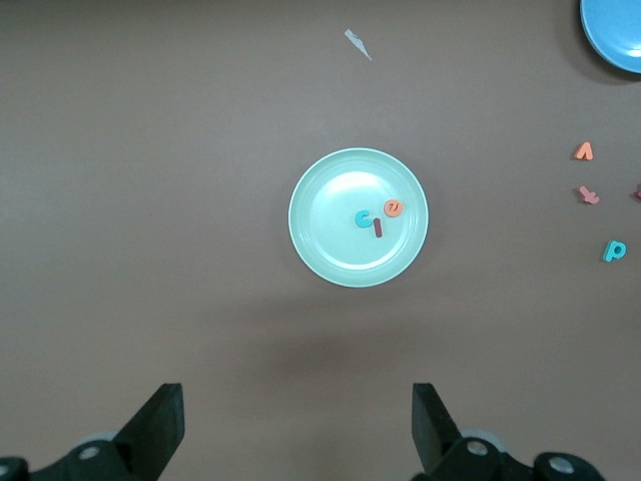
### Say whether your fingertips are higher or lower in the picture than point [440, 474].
higher

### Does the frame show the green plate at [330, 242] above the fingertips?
yes

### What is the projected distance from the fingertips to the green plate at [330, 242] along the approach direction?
about 41.2 centimeters

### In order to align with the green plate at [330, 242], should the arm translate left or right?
right

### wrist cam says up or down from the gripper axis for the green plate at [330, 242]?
up

